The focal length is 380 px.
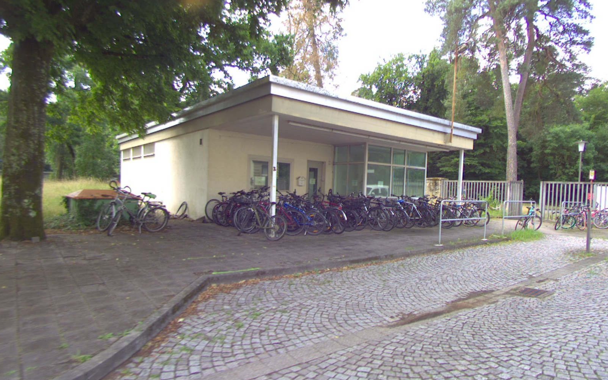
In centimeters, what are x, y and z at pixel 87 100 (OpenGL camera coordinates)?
(-783, 312, -1385)

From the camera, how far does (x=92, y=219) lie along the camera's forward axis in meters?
9.79

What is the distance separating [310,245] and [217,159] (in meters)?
5.54

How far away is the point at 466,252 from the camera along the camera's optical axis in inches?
365

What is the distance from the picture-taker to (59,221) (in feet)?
31.2

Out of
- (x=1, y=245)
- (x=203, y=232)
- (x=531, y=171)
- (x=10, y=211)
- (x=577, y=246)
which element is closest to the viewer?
(x=1, y=245)

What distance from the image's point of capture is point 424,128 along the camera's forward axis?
12841mm

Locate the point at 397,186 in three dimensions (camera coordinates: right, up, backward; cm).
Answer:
(380, 15, -1520)

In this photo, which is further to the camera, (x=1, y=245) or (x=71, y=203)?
(x=71, y=203)

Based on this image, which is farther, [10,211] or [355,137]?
[355,137]

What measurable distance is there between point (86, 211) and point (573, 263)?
11.9 meters

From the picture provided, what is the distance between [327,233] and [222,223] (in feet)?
10.8

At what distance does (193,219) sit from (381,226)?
20.7 feet

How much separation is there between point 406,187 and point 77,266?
12528 millimetres

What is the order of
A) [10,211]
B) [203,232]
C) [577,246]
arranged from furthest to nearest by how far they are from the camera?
[577,246], [203,232], [10,211]

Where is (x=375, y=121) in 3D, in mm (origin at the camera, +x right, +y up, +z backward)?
(2158, 1988, -11343)

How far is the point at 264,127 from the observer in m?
11.9

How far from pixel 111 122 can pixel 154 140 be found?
292cm

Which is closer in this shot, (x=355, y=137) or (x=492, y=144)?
(x=355, y=137)

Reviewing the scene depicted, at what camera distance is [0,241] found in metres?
6.95

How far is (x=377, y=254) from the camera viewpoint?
317 inches

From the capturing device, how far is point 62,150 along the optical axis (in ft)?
171

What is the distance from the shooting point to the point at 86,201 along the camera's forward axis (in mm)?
9744
